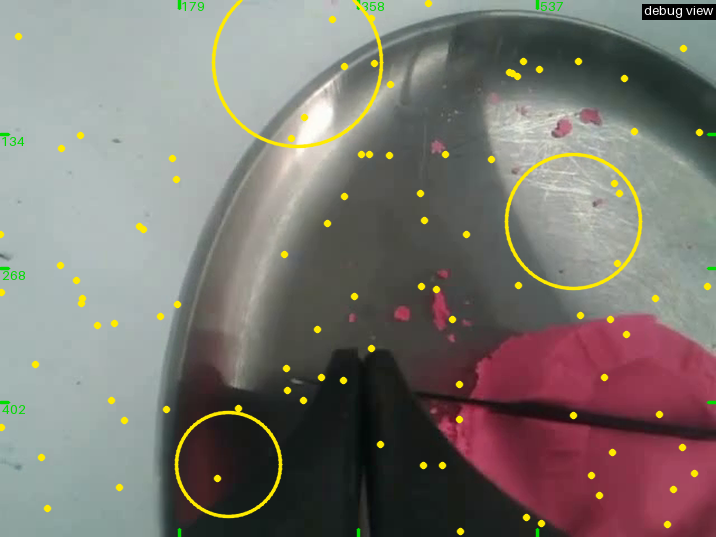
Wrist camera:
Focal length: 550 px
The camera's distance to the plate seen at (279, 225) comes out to 14.6 cm.
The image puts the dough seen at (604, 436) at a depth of 12.6 cm.
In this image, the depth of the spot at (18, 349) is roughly 12.5 cm.
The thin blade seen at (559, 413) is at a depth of 12.8 cm.
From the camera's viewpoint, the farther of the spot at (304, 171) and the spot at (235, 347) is the spot at (304, 171).
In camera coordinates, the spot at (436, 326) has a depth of 15.8 cm.
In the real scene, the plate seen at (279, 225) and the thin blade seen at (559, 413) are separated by 8.2 cm, point to point.
